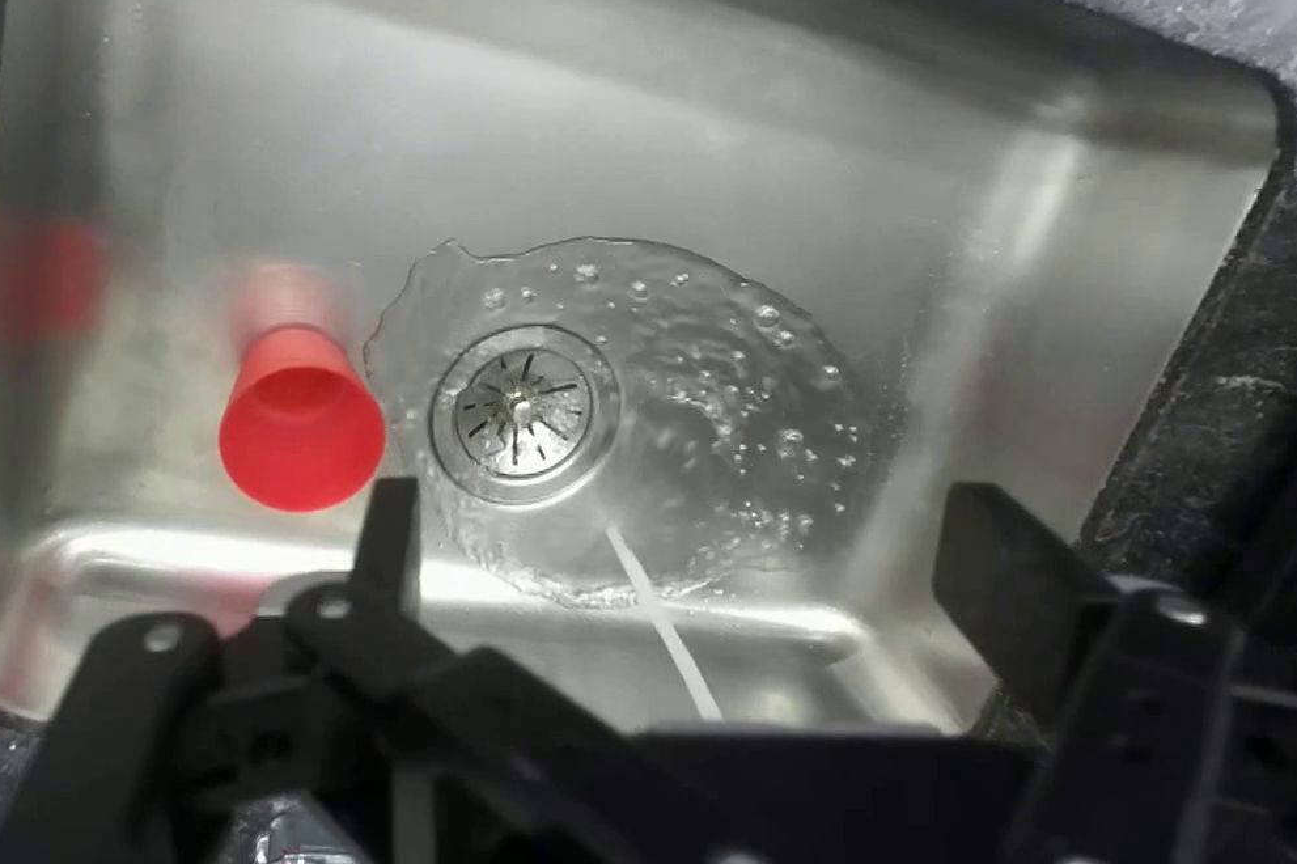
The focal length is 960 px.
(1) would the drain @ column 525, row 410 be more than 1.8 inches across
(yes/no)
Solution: Yes.
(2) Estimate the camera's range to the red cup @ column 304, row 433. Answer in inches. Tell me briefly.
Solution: Estimated at 20.2 inches.
